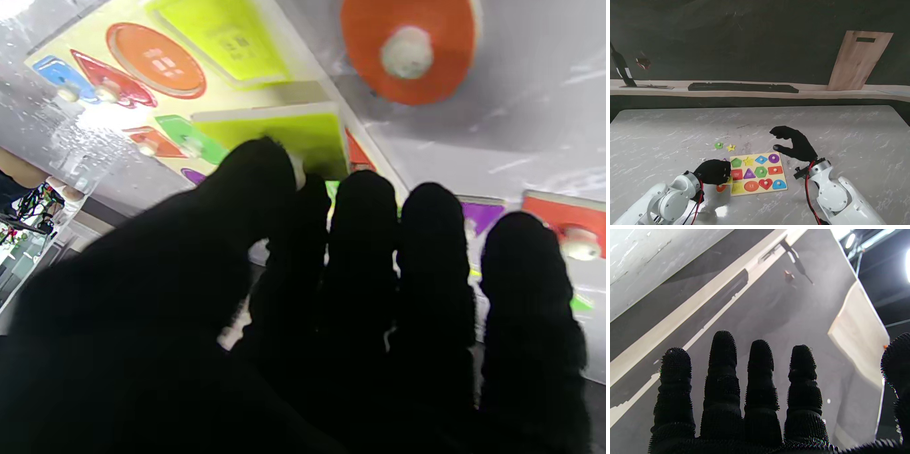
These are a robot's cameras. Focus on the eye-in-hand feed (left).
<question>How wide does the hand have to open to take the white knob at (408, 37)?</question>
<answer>1.4 cm</answer>
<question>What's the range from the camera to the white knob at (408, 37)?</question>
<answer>9.6 cm</answer>
